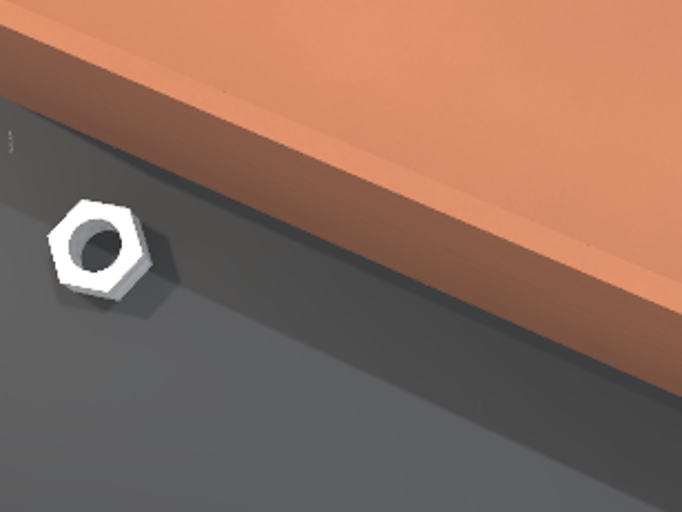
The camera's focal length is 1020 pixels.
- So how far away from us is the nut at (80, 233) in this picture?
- 189 mm
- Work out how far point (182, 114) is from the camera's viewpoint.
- 154 mm
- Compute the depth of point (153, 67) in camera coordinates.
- 149 mm
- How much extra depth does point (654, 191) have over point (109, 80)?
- 34 mm
